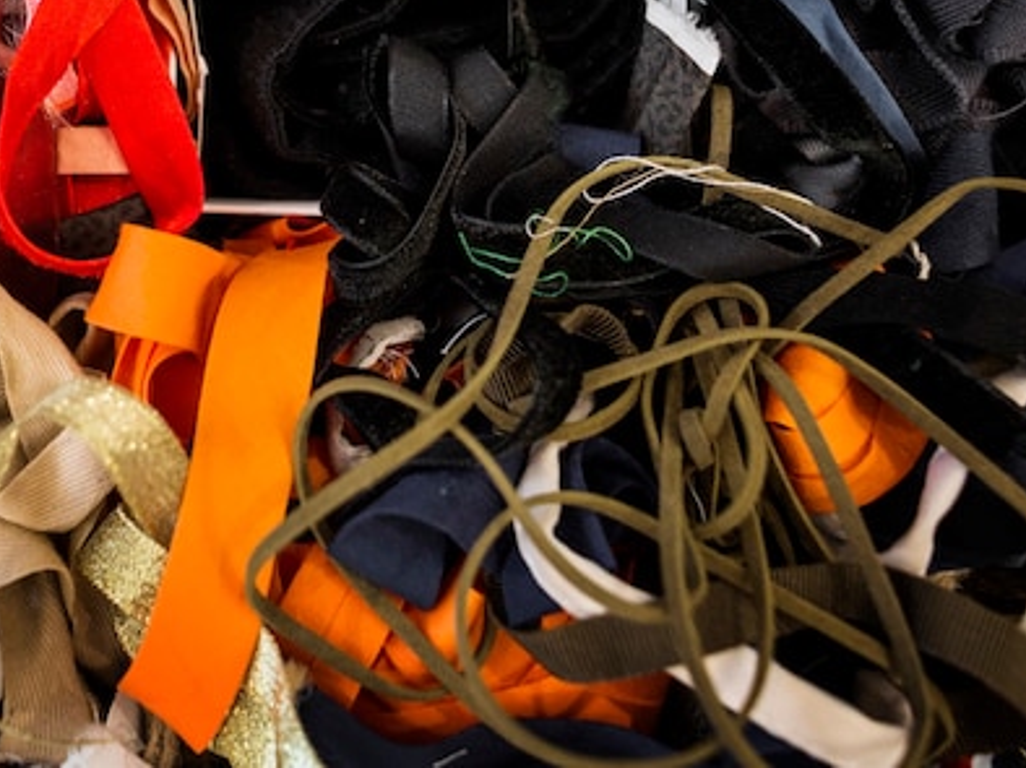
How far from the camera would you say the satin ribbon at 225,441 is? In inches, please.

approximately 16.2 in

